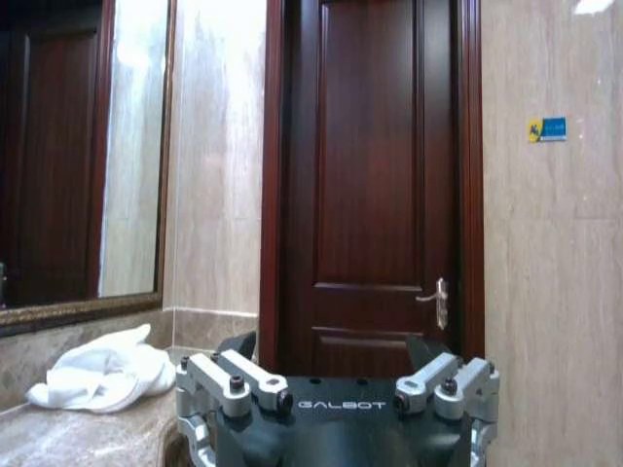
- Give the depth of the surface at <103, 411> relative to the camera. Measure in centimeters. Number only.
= 72.3
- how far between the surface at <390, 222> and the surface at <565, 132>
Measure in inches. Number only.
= 24.5
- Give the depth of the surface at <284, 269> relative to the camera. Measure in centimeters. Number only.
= 126.9
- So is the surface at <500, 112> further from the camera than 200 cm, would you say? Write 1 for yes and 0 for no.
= 0
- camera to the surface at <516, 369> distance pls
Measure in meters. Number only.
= 1.064
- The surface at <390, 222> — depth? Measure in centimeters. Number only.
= 125.1
